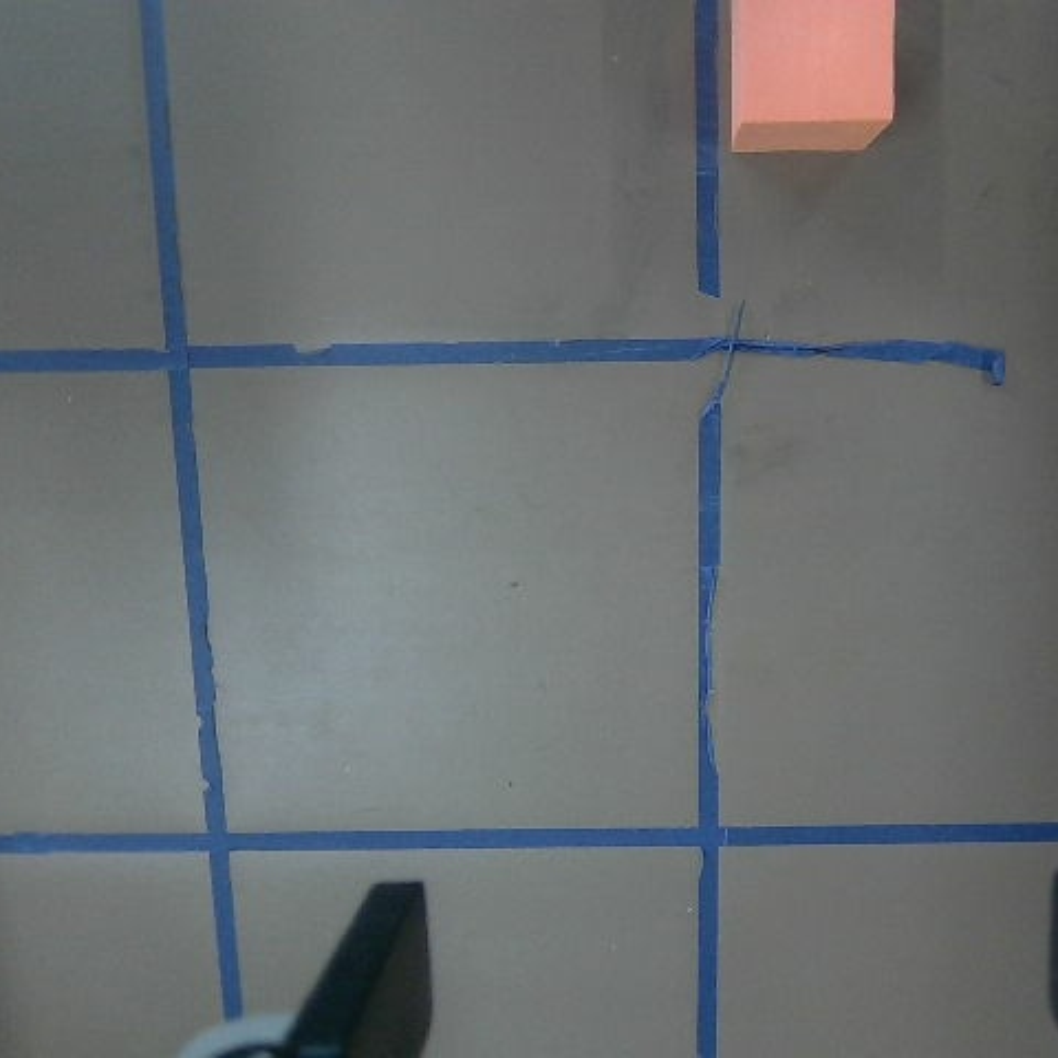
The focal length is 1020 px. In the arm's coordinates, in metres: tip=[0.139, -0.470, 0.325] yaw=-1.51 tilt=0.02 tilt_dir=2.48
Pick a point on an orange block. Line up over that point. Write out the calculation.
Orange block: pixel (812, 60)
Where the gripper would land: (692, 577)
Gap right in the picture: about 0.048 m
Gap up in the picture: about 0.211 m
Picture right, in the arm's axes = (cos(yaw), sin(yaw)) = (cos(-1.51), sin(-1.51)) = (0.061, -0.998)
Picture up, in the arm's axes = (-sin(yaw), cos(yaw)) = (0.998, 0.061)
Move = gap right * picture right + gap up * picture up = 0.048 * (0.061, -0.998) + 0.211 * (0.998, 0.061) = (0.214, -0.035) m
Target = tip + move = (0.139, -0.470) + (0.214, -0.035) = (0.353, -0.505) m
Distance to move = sqrt(0.214^2 + (-0.035)^2) = 0.217 m
Lined up before moving (within 0.02 m)? 0.217 >= 0.02, so no
